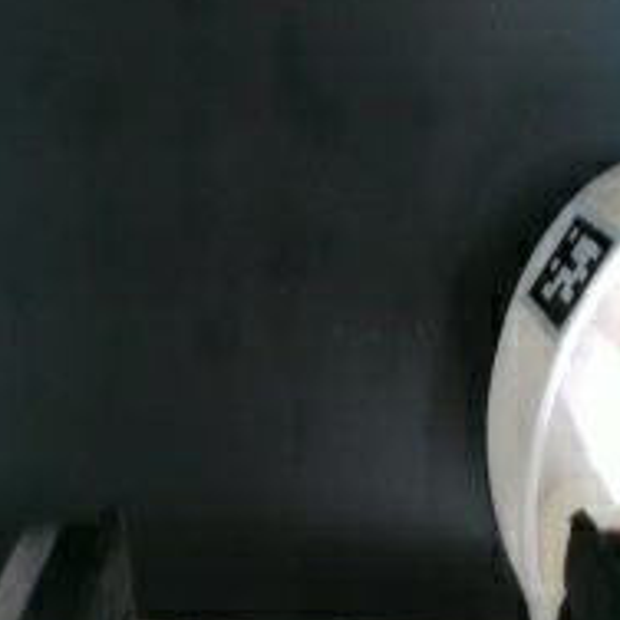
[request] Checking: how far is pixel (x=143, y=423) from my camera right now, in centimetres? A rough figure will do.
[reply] approx. 18 centimetres
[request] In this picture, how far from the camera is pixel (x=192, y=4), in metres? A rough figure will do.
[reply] approx. 0.16 metres
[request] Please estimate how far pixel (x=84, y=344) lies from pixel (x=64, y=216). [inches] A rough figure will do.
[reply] approx. 1 inch
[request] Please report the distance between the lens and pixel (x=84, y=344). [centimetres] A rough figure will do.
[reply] approx. 17 centimetres
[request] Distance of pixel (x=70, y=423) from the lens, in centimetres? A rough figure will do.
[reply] approx. 18 centimetres
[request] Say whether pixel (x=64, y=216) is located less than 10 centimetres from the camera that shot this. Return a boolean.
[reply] false
